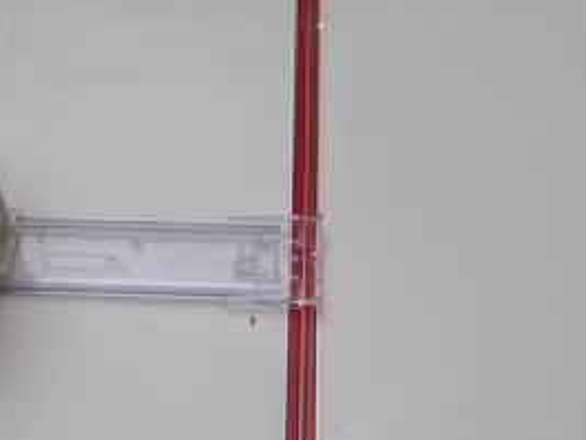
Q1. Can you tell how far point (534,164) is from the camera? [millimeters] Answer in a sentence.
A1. Point (534,164) is at a depth of 421 mm.

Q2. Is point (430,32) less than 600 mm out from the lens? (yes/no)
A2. yes

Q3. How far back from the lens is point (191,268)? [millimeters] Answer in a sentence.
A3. The camera sees point (191,268) at a depth of 386 mm.

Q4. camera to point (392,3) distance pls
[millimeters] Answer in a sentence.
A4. Looking through the camera, point (392,3) is about 475 mm away.

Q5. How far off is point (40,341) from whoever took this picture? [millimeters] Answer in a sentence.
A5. From the viewpoint of this photo, point (40,341) is 368 mm away.

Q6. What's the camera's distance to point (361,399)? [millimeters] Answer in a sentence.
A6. Looking through the camera, point (361,399) is about 356 mm away.

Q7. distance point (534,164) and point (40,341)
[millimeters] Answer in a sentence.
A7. Point (534,164) and point (40,341) sit about 198 mm from each other.

